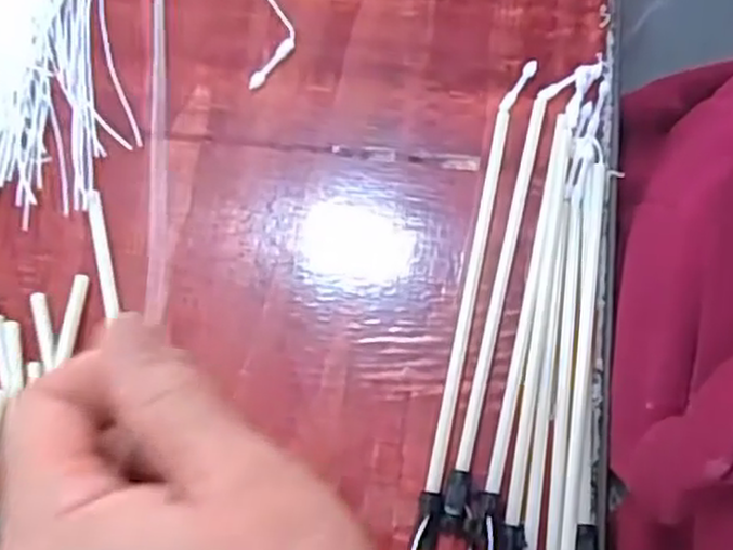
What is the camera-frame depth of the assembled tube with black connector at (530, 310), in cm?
35.8
